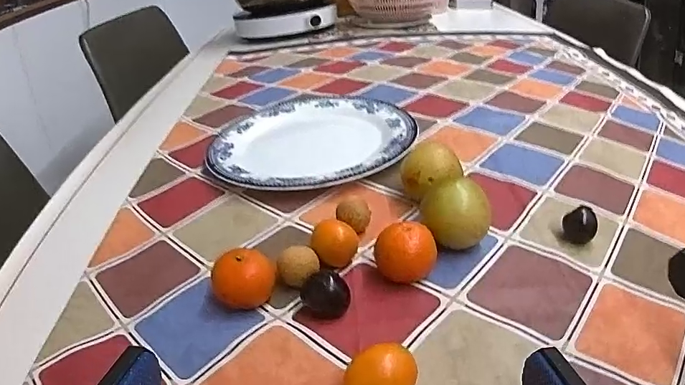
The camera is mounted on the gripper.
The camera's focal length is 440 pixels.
[request] Is the orange near (404, 247) too wide for gripper fingers that max out at 7 centimetres?
[reply] No.
[request] The orange near (404, 247) is the goal: which vertical direction on screen gets the plate near (296, 144) there?
[reply] Down.
[request] relative to the plate near (296, 144), is the orange near (404, 247) left or right in the picture?
[reply] Right.
[request] If the robot picked up the orange near (404, 247) and set it down at the plate near (296, 144), would the object move farther from the camera or closer to the camera?
[reply] Farther.
